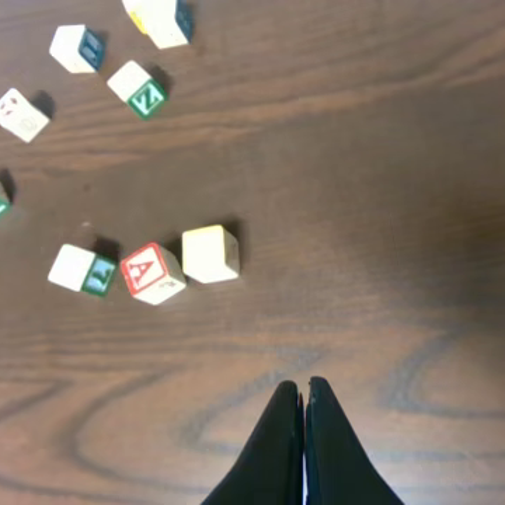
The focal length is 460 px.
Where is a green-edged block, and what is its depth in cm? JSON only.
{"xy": [100, 274], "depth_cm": 34.3}
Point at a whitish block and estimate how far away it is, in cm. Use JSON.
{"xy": [150, 267], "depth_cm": 31.7}
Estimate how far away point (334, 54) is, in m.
0.37
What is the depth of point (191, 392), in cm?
31.4
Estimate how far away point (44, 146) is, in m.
0.42
